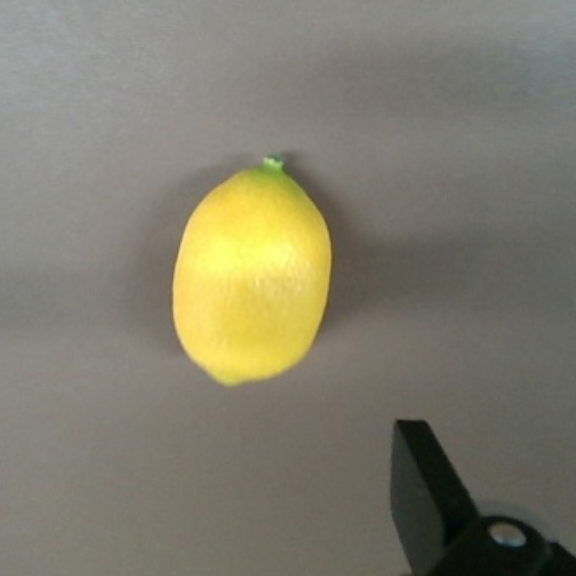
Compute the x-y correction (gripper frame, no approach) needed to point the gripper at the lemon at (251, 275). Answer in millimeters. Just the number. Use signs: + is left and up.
[-16, 25]

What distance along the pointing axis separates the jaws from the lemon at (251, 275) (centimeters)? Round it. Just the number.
9

